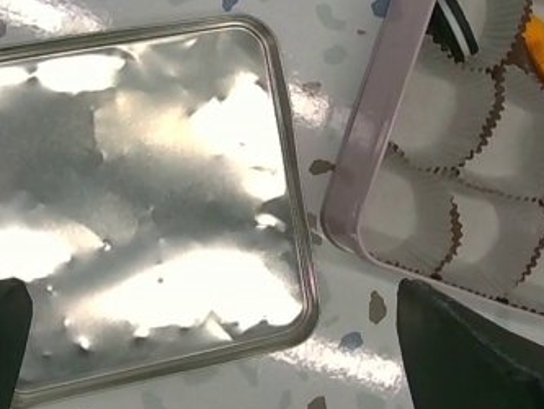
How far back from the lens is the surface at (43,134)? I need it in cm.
32.8 centimetres or so.
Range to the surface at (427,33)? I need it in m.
I'd estimate 0.337 metres.
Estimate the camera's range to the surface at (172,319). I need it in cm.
Close to 35.1 centimetres.
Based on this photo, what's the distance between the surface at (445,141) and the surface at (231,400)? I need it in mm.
The distance is about 189 millimetres.
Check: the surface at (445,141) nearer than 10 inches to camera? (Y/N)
N
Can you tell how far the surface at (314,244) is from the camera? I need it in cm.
Somewhere near 36.8 centimetres.
